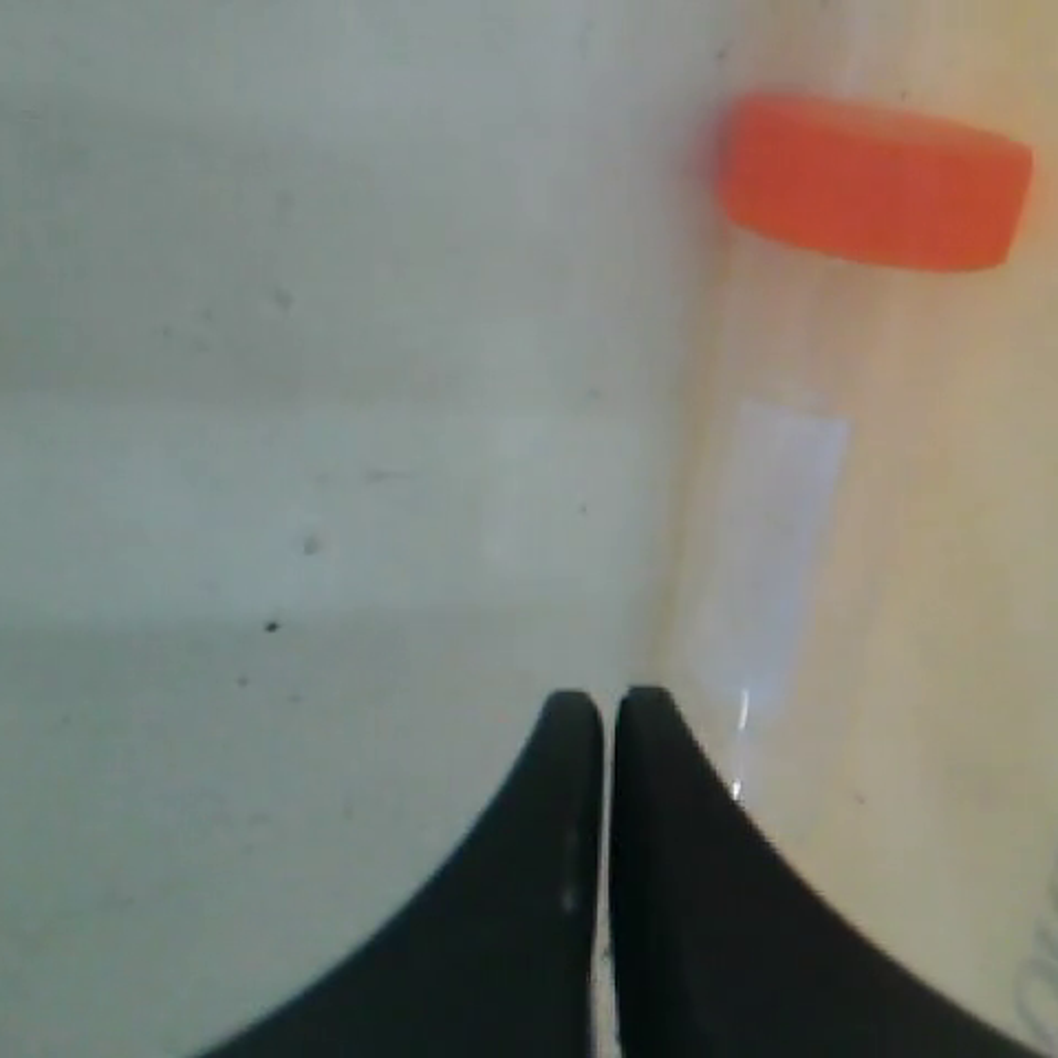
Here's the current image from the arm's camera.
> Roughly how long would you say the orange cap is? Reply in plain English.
Estimated 3.5cm.
